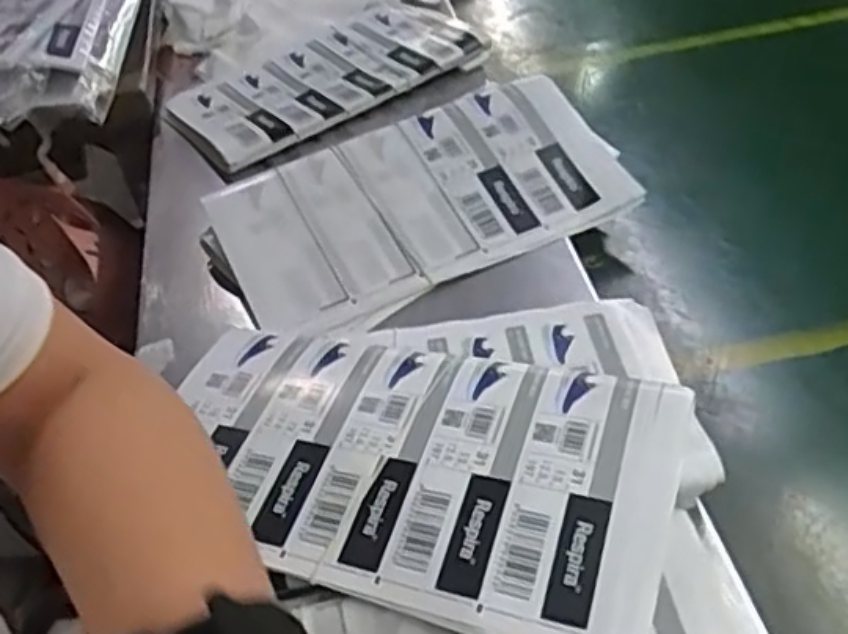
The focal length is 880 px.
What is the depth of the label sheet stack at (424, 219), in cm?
55.3
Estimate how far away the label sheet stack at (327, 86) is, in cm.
70.3
